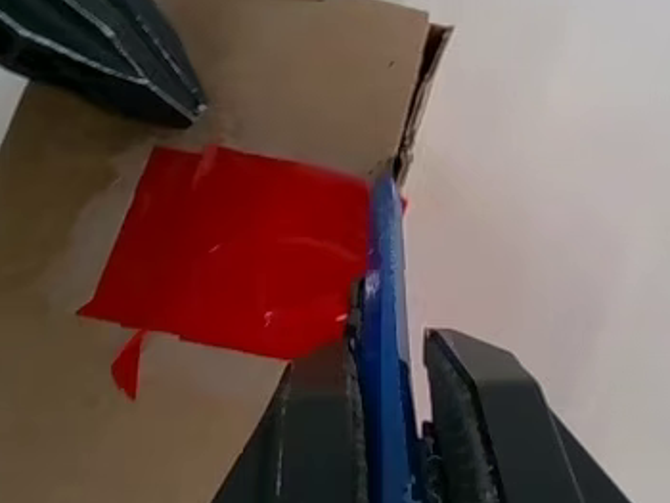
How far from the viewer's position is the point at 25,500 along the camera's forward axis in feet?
0.432

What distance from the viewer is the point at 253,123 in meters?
0.166

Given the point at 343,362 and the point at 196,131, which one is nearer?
the point at 343,362

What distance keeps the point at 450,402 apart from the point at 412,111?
10.5 centimetres

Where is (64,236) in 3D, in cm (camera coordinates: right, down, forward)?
(-5.5, -0.3, 15.6)

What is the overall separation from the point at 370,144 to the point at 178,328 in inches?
2.22

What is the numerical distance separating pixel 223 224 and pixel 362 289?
5.3 centimetres

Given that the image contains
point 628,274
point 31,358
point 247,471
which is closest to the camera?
point 247,471

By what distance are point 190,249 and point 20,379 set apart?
4.1 centimetres

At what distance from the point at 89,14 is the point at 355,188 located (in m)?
0.061

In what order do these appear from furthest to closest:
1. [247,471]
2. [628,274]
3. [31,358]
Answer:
1. [628,274]
2. [31,358]
3. [247,471]

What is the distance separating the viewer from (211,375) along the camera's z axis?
14.4cm

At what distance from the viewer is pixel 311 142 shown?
0.165m

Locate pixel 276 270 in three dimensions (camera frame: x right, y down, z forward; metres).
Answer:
(-0.012, 0.004, 0.153)

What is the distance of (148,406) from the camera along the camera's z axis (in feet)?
0.461

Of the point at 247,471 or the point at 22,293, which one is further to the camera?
the point at 22,293

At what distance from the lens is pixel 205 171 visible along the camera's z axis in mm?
162

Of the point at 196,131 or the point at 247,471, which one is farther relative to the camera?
the point at 196,131

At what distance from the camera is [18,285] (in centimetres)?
15.0

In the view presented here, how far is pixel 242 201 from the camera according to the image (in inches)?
6.27

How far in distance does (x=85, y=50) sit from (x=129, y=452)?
7.5 centimetres

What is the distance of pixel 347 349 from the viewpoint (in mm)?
89

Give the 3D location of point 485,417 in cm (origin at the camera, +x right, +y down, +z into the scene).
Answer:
(1.4, 1.6, 7.0)
